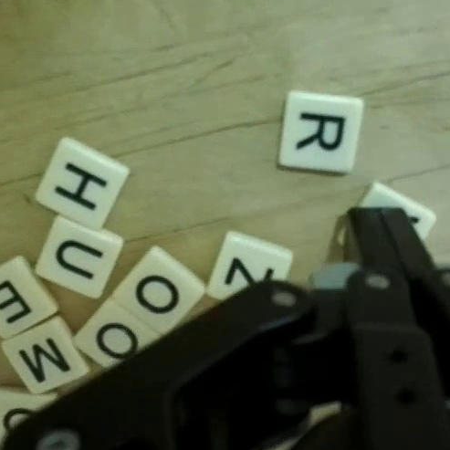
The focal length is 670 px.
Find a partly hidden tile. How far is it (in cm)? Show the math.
Position in the image: (395, 200)
Endpoints: (367, 191), (432, 228)
Span in pixels = √((432 − 367)² + (228 − 191)²) = 75 px
Actual span ≈ 2.0 cm
Depth = focal length × actual span ÷ span in pixels = 670 × 2.0 ÷ 75 = 17.9 cm
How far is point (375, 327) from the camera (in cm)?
10.5
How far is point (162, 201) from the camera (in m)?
0.176
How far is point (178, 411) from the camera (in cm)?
9.4
